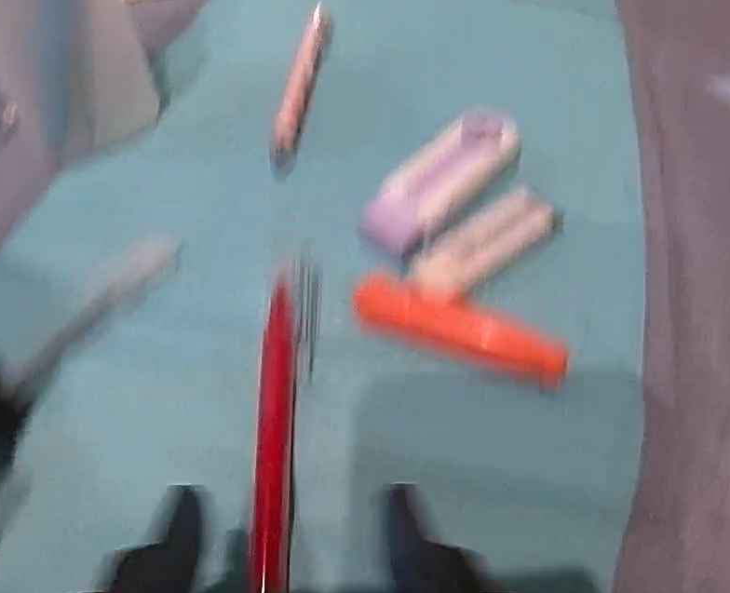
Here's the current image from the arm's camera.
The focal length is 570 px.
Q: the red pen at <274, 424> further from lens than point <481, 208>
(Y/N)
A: N
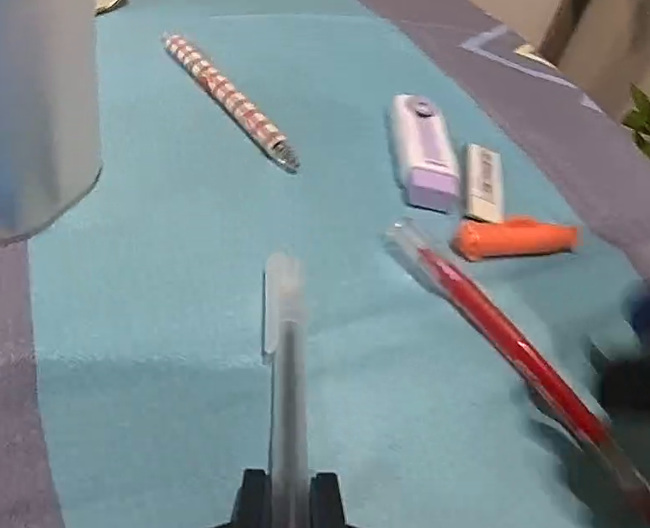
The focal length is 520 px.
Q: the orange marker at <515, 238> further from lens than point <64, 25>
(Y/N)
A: Y
